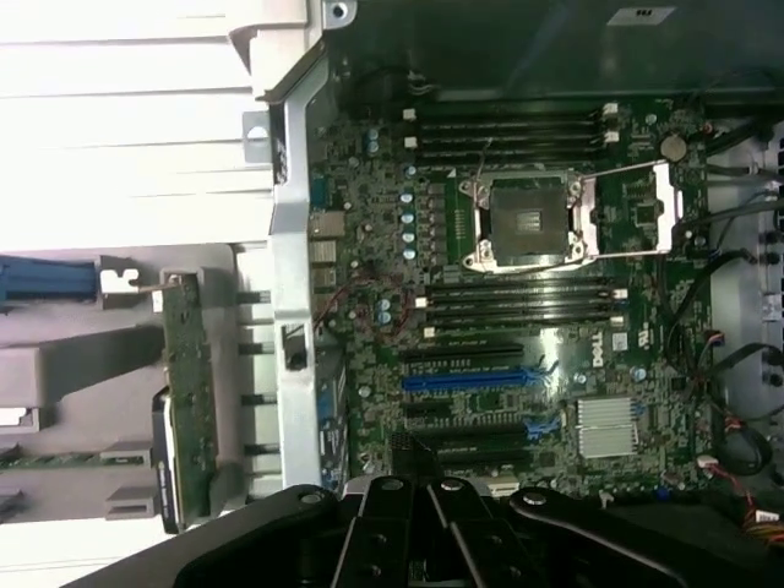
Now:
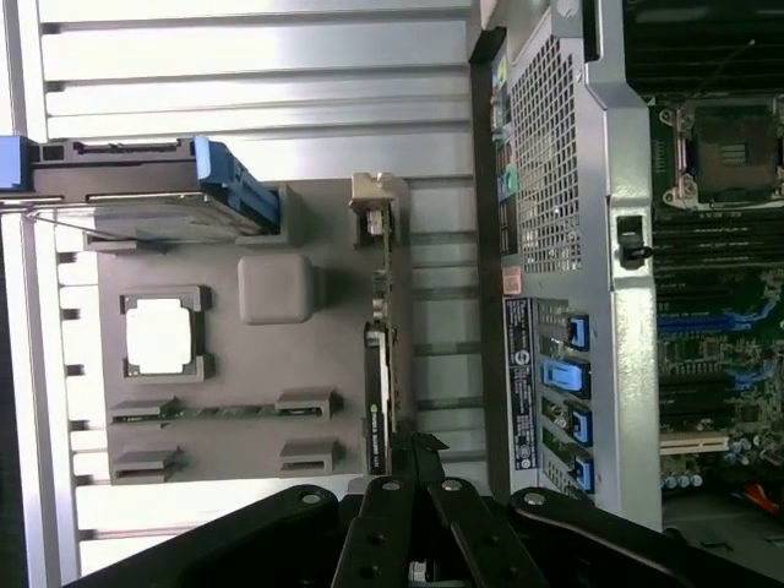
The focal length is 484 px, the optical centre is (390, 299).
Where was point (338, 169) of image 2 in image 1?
[169, 234]
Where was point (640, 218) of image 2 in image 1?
[302, 327]
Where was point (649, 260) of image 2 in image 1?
[311, 362]
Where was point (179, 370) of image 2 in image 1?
[16, 422]
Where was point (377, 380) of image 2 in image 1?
[163, 440]
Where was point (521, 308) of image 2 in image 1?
hidden
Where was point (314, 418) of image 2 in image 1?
[137, 466]
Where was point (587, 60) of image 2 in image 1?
[276, 183]
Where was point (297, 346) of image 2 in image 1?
[131, 396]
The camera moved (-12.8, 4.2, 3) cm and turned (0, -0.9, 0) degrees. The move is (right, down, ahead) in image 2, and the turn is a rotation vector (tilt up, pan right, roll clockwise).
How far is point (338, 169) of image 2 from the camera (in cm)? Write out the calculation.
In image 1: (169, 234)
Lens distortion: small
With the camera's turn undone = (169, 234) rotated by (0, 0.9, 0) degrees = (178, 234)
Disparity in x = 178 - 338 = -160 px
Pixels from centre = 178 - 390 = -212 px
Depth = (focal length · move right - pixels from centre · move ahead) / disparity = (484 · (-12.8) - (-212) · 3) / (-160) = (-6195.2 - (-636)) / (-160) = -5559.2 / (-160) = 34.7 cm
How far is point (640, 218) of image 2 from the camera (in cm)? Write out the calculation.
In image 1: (302, 327)
Lens distortion: small
With the camera's turn undone = (302, 327) rotated by (0, 0.9, 0) degrees = (310, 327)
Disparity in x = 310 - 640 = -330 px
Pixels from centre = 310 - 390 = -80 px
Depth = (focal length · move right - pixels from centre · move ahead) / disparity = (484 · (-12.8) - (-80) · 3) / (-330) = (-6195.2 - (-240)) / (-330) = -5955.2 / (-330) = 18.0 cm
